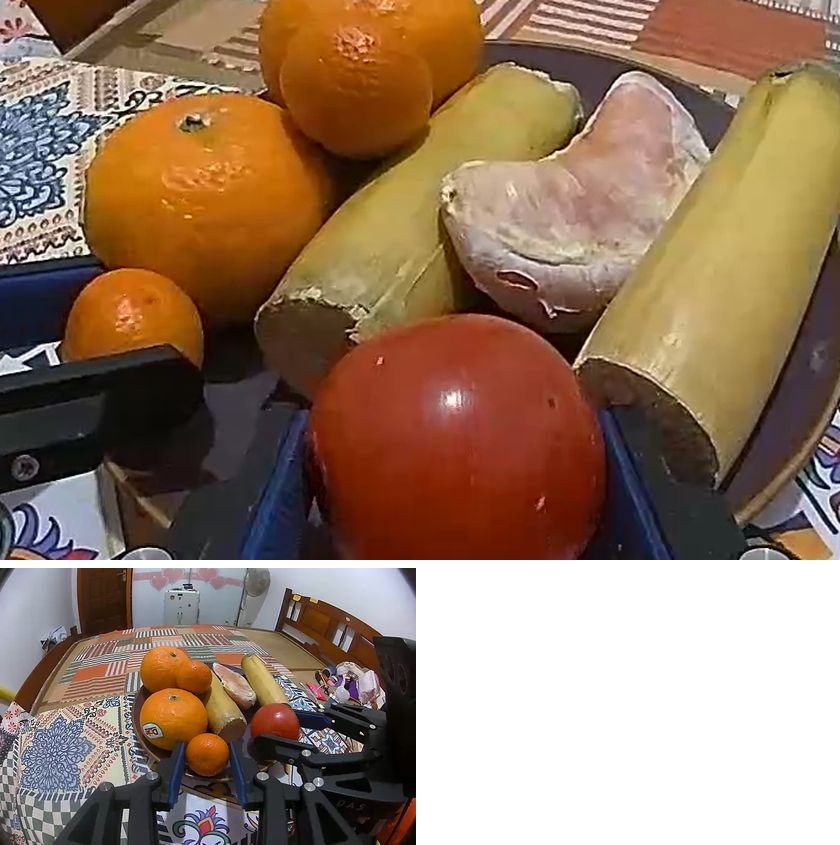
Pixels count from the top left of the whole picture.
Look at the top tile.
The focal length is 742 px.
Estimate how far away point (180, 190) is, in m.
0.153
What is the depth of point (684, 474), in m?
0.118
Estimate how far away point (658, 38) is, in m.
0.667
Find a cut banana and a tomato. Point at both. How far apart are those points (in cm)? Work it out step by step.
Cut banana: pixel (722, 269), depth ≈ 13.0 cm
Tomato: pixel (460, 465), depth ≈ 9.7 cm
Offset across the image ≈ 5.5 cm
Depth offset = 13.0 - 9.7 = 3.3 cm
Distance = √(offset across the image² + depth offset²) = √(5.5² + 3.3²) = 6.4 cm
